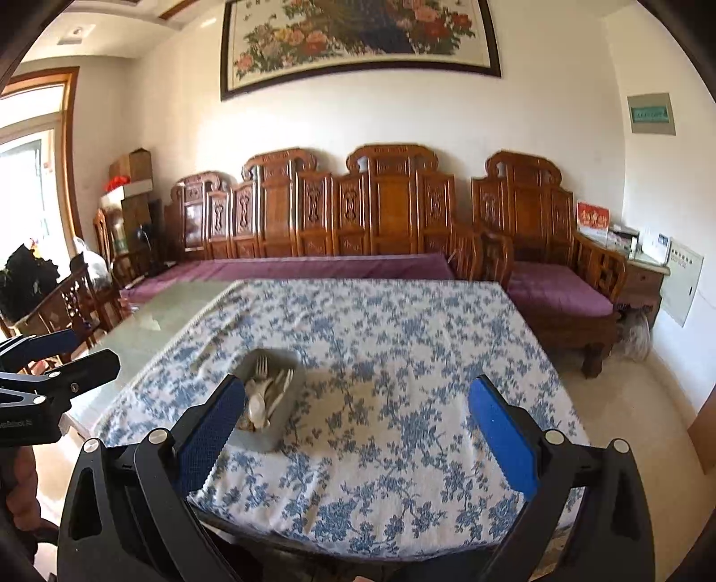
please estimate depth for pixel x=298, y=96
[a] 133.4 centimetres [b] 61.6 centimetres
[a]
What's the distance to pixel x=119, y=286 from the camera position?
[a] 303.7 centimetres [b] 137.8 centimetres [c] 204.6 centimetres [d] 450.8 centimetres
[b]
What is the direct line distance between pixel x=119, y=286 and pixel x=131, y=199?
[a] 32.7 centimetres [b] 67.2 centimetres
[b]
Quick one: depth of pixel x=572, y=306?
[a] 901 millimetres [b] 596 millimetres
[a]
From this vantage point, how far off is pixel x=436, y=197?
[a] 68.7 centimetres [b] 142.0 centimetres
[b]
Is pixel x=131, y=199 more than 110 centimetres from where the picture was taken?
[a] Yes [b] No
[a]
